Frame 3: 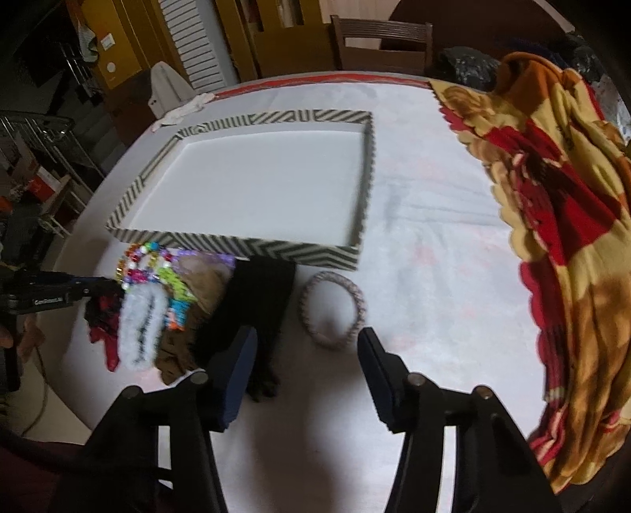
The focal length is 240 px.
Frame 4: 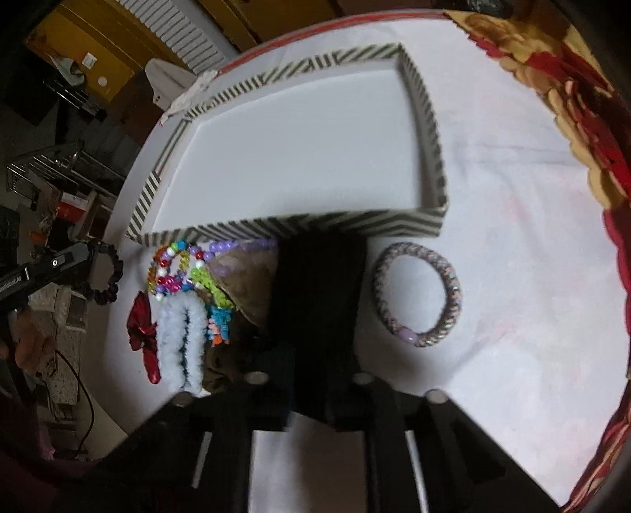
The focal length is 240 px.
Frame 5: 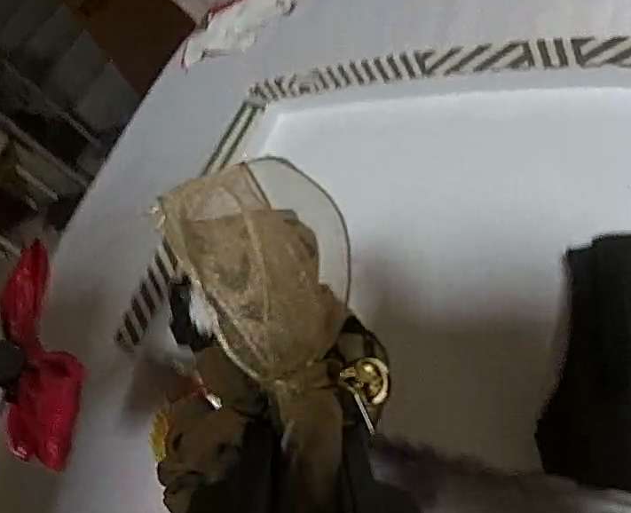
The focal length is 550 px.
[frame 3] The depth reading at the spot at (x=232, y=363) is 9 cm.
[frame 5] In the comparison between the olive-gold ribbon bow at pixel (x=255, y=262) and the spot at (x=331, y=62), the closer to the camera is the olive-gold ribbon bow at pixel (x=255, y=262).
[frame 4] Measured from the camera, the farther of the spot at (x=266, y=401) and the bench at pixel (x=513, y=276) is the bench at pixel (x=513, y=276).
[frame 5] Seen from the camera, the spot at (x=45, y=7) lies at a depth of 266 cm.
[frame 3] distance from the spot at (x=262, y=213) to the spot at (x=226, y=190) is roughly 7 cm
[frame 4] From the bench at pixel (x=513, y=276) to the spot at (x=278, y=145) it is 23 cm.
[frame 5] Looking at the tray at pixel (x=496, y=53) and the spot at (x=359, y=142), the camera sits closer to the tray at pixel (x=496, y=53).
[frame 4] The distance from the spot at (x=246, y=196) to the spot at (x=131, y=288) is 21 cm.
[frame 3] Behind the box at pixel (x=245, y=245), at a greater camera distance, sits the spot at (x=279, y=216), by 4 cm.
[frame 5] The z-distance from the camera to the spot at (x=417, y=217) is 30 cm.
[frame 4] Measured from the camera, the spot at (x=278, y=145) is 22 cm away.
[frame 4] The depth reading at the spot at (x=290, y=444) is 13 cm.
